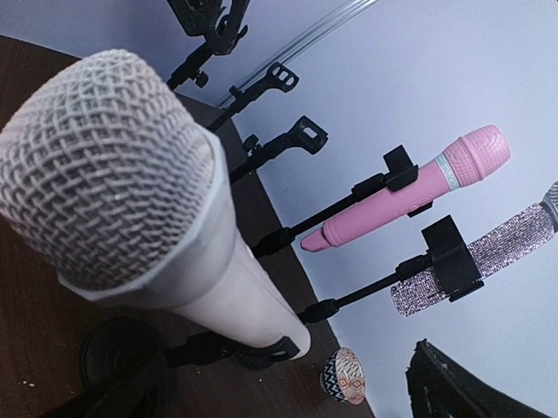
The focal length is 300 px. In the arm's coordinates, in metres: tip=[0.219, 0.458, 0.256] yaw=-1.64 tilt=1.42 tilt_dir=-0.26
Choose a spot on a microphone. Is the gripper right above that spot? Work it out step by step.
Microphone: at (479, 152)
Going straight down, the gripper lands at: (80, 400)
Gap right in the image ≈ 0.101 m
Gap up in the image ≈ 0.156 m
Image right, in the arm's axes = (cos(yaw), sin(yaw)) = (cos(-1.64), sin(-1.64)) = (-0.069, -0.998)
Image up, in the arm's axes = (-sin(yaw), cos(yaw)) = (0.998, -0.069)
Move = gap right * image right + gap up * image up = 0.101 * (-0.069, -0.998) + 0.156 * (0.998, -0.069) = (0.149, -0.112) m
Goal = tip + move = (0.219, 0.458) + (0.149, -0.112) = (0.368, 0.346) m
Length of the move = sqrt(0.149^2 + (-0.112)^2) = 0.186 m
Lined up (within 0.02 m)? 0.186 >= 0.02, so no
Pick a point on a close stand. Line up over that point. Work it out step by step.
Close stand: at (305, 135)
Going straight down, the gripper lands at: (80, 400)
Gap right in the image ≈ 0.072 m
Gap up in the image ≈ 0.341 m
Image right, in the arm's axes = (cos(yaw), sin(yaw)) = (cos(-1.64), sin(-1.64)) = (-0.069, -0.998)
Image up, in the arm's axes = (-sin(yaw), cos(yaw)) = (0.998, -0.069)
Move = gap right * image right + gap up * image up = 0.072 * (-0.069, -0.998) + 0.341 * (0.998, -0.069) = (0.335, -0.095) m
Goal = tip + move = (0.219, 0.458) + (0.335, -0.095) = (0.554, 0.363) m
Length of the move = sqrt(0.335^2 + (-0.095)^2) = 0.348 m
Lined up to begin with (within 0.02 m)? 0.348 >= 0.02, so no
